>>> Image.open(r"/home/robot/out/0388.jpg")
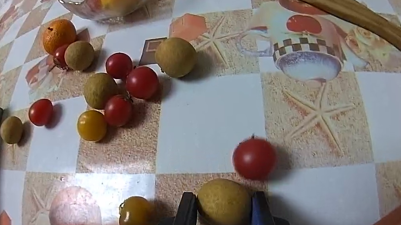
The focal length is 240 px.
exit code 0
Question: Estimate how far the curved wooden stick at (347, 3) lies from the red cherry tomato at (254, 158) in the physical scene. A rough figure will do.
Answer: Just about 0.15 metres.

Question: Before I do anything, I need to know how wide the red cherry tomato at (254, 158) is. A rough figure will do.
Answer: 0.02 metres

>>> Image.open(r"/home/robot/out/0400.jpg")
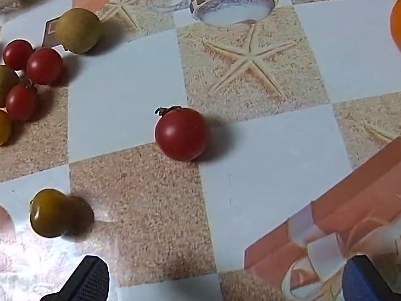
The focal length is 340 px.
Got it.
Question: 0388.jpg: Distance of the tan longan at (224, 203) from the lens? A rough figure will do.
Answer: About 0.11 metres.

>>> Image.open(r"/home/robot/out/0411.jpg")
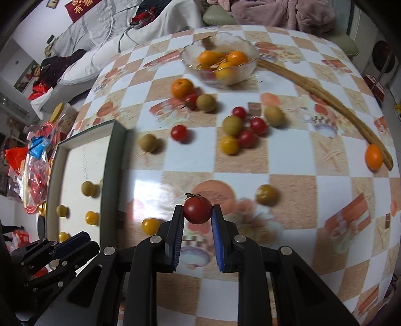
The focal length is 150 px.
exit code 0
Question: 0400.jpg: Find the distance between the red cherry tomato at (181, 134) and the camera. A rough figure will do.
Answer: About 0.13 metres.

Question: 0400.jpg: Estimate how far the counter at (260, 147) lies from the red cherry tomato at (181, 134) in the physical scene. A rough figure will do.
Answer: 0.04 metres

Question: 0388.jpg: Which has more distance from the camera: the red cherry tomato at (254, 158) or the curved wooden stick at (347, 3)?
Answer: The curved wooden stick is the more distant one.

